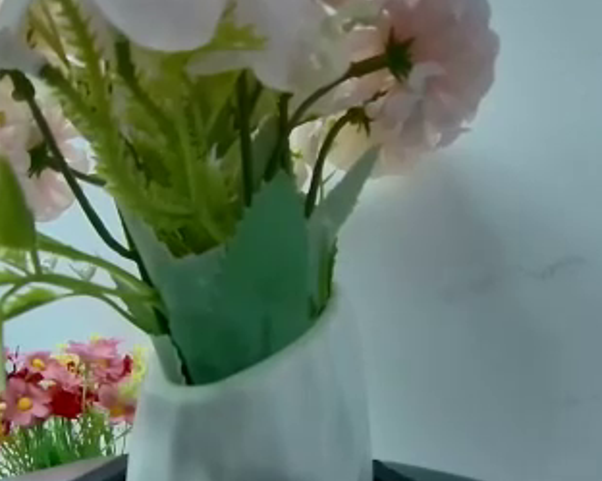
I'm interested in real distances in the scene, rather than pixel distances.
- the spot at <207, 449>–the spot at <164, 329> distance: 27 mm.
- the spot at <184, 468> → the spot at <323, 468> length: 28 mm.
- the spot at <207, 449> depth value: 42 mm.
- the spot at <164, 329> depth (from camera): 57 mm.
- distance camera to the spot at <323, 468>: 47 mm.
- distance from the spot at <344, 425> to the spot at <222, 371>: 29 mm.
